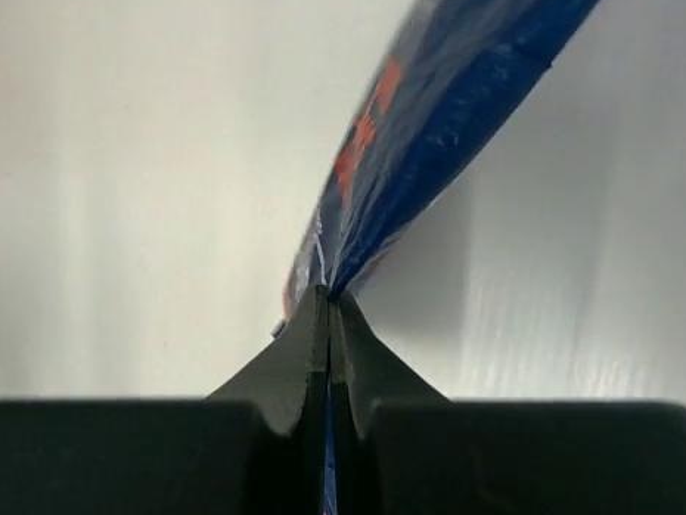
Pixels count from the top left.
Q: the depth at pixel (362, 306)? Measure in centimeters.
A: Pixel (362, 306) sits about 27.0 centimeters away.
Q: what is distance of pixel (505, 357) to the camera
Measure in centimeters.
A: Roughly 24.2 centimeters.
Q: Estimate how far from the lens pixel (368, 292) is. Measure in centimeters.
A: Its depth is about 26.7 centimeters.
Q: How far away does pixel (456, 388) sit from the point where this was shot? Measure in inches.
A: Roughly 10.0 inches from the viewpoint.
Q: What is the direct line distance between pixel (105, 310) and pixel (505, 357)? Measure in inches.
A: approx 9.7 inches
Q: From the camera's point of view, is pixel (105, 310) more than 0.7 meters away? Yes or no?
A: no
